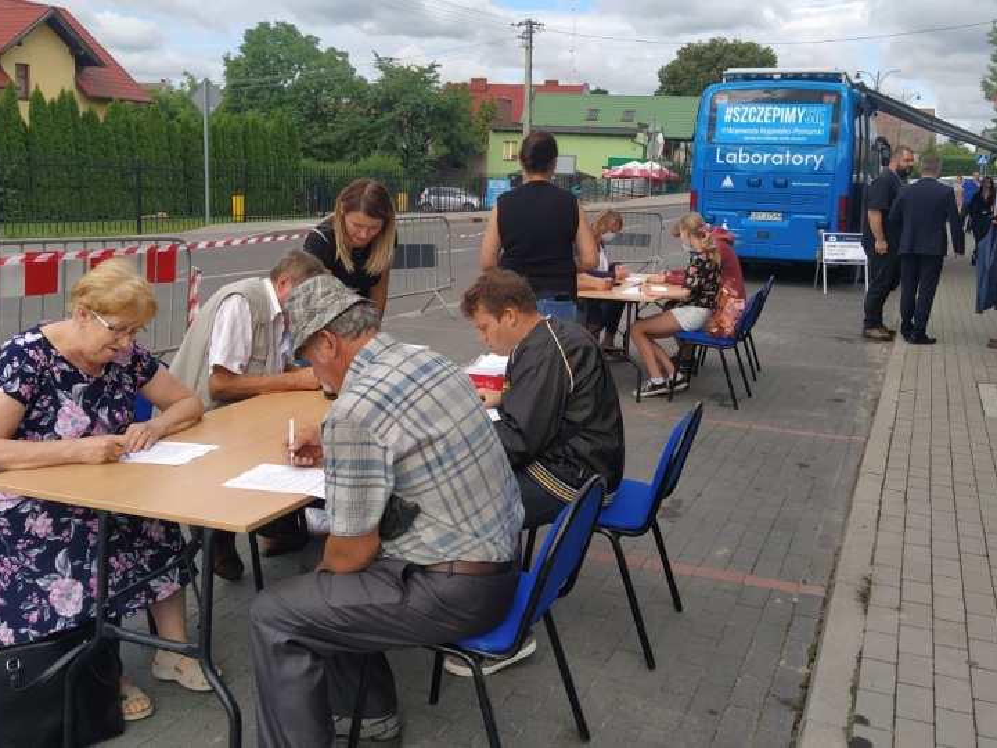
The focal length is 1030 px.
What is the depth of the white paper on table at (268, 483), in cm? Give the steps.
Edges: (223, 483), (325, 495)
Actual size ~ 31.9 cm
Size in the image = sqrt((325 - 223)**2 + (495 - 483)**2) = 103 px
Depth = focal length * actual size / size in the image = 1030 * 31.9 / 103 = 319.0 cm
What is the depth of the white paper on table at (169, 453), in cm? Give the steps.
Edges: (120, 459), (218, 447)
Actual size ~ 32.8 cm
Size in the image = sqrt((218 - 120)**2 + (459 - 447)**2) = 99 px
Depth = focal length * actual size / size in the image = 1030 * 32.8 / 99 = 341.3 cm
